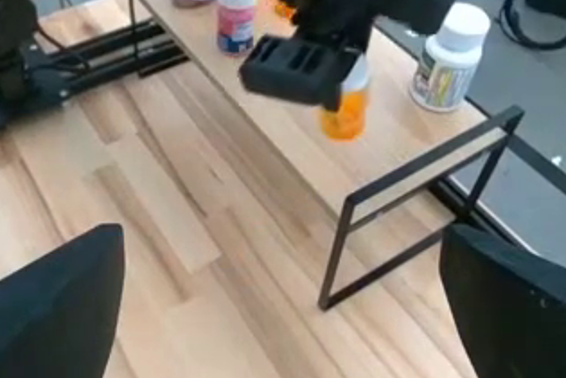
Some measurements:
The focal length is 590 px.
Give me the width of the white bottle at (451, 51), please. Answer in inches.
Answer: 1.9
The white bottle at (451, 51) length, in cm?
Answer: 9.9
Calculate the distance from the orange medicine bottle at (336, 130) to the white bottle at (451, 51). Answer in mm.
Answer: 124
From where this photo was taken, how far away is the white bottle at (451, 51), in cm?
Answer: 51.4
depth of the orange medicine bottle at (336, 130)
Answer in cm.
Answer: 51.0
